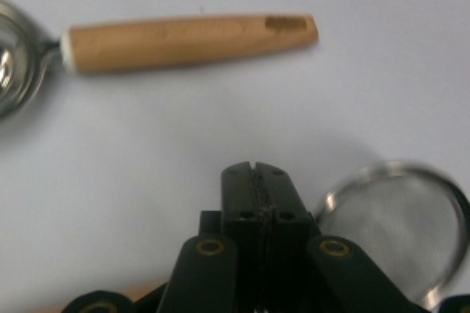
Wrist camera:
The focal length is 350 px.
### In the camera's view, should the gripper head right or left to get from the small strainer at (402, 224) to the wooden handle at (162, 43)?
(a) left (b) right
a

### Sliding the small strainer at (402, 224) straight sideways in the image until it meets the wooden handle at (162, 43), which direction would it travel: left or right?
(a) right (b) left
b

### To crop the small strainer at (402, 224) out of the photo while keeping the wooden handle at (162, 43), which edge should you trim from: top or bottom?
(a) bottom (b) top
a

